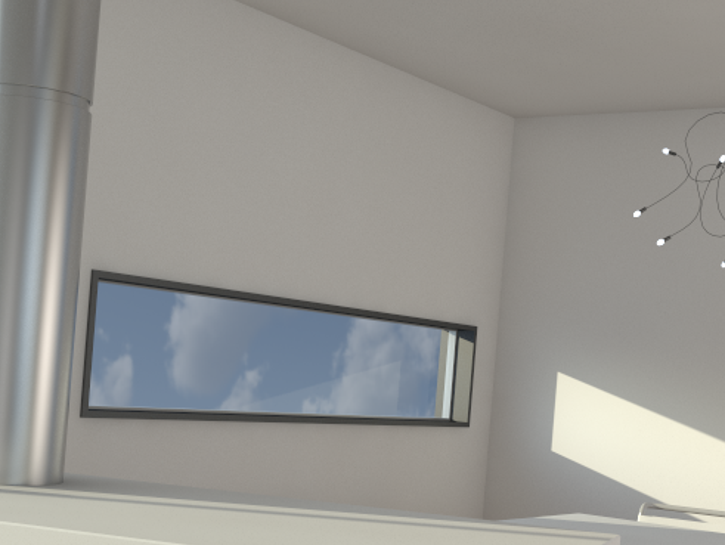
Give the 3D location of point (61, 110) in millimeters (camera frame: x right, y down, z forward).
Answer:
(-549, -294, 2453)

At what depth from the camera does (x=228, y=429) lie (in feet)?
13.4

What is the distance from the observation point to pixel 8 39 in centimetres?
244

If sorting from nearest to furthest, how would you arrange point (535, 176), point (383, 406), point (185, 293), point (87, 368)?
point (87, 368), point (185, 293), point (383, 406), point (535, 176)

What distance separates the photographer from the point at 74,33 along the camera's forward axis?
2475 millimetres

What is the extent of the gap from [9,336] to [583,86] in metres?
2.91

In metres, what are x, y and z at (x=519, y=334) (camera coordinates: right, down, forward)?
(0.64, 0.25, 5.34)

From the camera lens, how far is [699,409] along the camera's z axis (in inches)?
190

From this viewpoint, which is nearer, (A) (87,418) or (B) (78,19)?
(B) (78,19)

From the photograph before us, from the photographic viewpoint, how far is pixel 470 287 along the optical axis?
17.1ft

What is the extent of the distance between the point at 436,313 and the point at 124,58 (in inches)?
69.5

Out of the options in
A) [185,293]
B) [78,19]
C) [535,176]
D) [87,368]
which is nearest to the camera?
[78,19]

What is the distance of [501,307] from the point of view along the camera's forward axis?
5402 mm

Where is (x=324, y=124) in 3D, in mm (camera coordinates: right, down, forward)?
(-126, -491, 4455)

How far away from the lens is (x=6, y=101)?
2.43 m

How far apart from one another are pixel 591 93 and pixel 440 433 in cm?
141

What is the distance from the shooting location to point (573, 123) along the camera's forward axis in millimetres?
5297

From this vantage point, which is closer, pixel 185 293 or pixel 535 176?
pixel 185 293

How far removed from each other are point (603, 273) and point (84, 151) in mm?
3023

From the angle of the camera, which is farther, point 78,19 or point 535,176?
point 535,176

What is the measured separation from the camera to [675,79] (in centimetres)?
456

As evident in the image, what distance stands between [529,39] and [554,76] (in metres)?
0.48

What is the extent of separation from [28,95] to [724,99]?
307 cm
